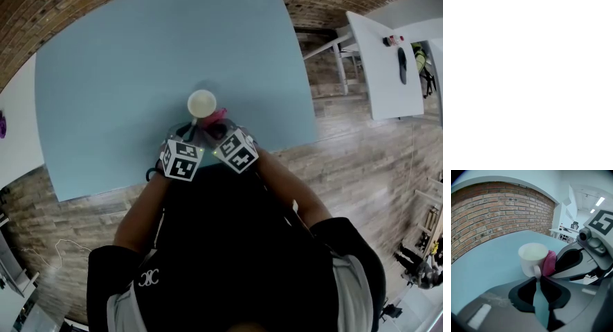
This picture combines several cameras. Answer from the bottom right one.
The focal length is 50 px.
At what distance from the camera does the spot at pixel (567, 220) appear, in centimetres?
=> 172.4 cm
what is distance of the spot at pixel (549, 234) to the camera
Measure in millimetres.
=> 1270 mm
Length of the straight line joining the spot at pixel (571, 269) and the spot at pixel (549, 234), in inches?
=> 53.7 in
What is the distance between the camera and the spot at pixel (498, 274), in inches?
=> 6.3 in
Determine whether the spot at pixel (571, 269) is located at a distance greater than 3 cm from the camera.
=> yes
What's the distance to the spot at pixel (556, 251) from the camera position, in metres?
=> 0.279 m
